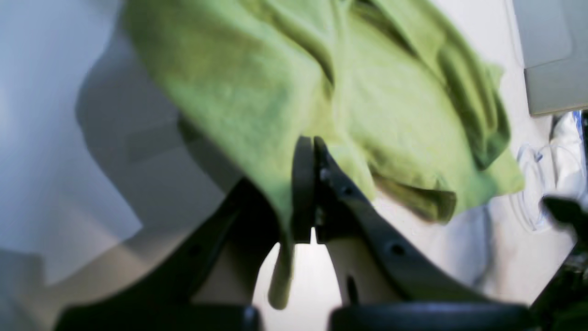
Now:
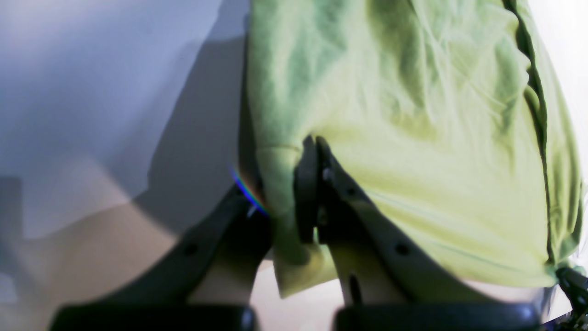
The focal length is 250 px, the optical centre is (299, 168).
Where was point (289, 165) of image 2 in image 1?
moved
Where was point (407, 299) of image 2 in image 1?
on the gripper
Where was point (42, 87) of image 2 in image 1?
out of view
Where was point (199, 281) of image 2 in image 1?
on the gripper
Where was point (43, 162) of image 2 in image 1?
out of view
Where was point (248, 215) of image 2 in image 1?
on the gripper
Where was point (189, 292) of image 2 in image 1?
on the gripper
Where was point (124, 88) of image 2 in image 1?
out of view
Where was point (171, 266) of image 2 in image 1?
on the gripper
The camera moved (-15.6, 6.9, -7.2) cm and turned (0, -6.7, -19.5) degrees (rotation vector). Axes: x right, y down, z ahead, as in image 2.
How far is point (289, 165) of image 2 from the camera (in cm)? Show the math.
Match in image 1: it moved, so can't triangulate
Depth ≈ 9.7 cm
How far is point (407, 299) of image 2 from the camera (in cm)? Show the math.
Match in image 1: it moves with the camera, so can't triangulate
Depth ≈ 5.1 cm
